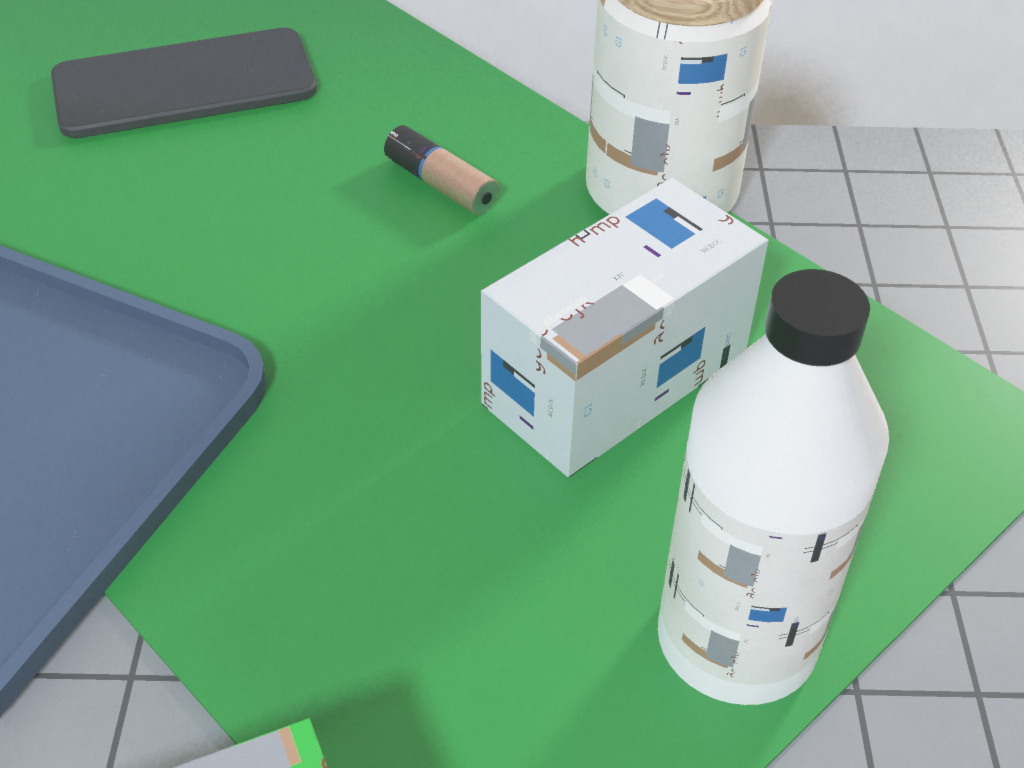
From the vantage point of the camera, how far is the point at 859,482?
1.407 feet

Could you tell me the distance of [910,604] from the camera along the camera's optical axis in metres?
0.551

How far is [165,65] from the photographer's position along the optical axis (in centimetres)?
80.0

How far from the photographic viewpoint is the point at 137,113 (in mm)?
766

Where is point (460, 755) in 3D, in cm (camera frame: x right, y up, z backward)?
(-1.9, -14.0, -50.2)

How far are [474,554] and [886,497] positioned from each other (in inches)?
7.28

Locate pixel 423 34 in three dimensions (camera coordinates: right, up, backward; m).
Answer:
(-0.056, 0.221, -0.842)

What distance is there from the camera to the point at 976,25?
112.6cm

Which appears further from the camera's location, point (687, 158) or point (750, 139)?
point (750, 139)

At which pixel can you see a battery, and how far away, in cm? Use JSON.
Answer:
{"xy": [441, 169], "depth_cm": 71.7}

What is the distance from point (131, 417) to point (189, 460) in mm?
48

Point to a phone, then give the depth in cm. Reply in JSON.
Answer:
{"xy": [181, 82], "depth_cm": 78.8}

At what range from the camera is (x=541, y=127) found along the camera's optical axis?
776 mm

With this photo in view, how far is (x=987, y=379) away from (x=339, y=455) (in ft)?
1.022

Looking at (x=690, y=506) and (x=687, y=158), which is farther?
(x=687, y=158)

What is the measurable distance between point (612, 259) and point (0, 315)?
307 mm

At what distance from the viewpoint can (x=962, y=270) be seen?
69.8 centimetres

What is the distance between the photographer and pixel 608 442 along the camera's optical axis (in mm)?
602

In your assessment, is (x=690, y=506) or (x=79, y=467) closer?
(x=690, y=506)
